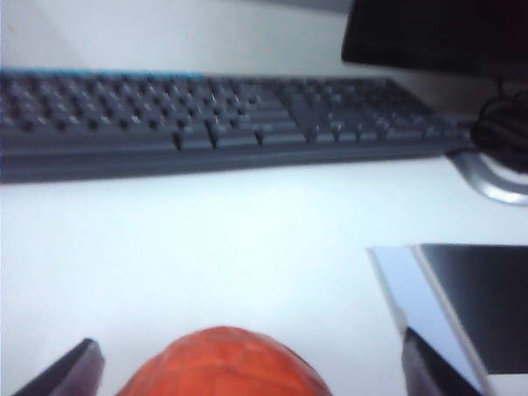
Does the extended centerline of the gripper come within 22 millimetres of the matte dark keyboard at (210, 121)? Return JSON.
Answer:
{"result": false}
